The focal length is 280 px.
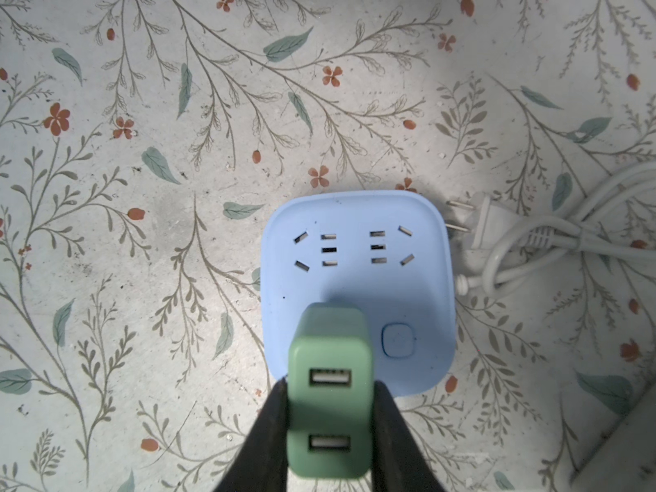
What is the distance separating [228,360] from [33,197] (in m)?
0.16

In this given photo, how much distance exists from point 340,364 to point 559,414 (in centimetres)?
16.5

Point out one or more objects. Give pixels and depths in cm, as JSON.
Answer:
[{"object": "green plug", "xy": [329, 354], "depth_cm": 8.1}, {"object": "light blue square socket", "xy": [361, 263], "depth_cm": 14.1}]

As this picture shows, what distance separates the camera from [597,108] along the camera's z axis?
16.7cm

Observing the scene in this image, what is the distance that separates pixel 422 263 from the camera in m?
0.14

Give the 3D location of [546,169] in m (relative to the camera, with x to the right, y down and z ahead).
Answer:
(0.135, -0.044, 0.167)

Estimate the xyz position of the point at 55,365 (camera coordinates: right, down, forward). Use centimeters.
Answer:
(-17.1, 7.0, 17.7)

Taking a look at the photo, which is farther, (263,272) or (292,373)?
(263,272)

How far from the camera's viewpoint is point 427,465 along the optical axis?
63mm

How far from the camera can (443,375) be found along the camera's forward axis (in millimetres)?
137

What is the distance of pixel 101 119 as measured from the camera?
183 mm

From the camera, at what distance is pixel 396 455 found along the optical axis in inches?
2.61

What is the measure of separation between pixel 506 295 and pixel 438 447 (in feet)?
0.30

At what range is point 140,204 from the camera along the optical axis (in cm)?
17.9

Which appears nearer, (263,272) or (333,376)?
(333,376)

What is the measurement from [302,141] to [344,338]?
0.13 m

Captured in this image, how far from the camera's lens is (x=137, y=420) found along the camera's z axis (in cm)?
17.3

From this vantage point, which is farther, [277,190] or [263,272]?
[277,190]
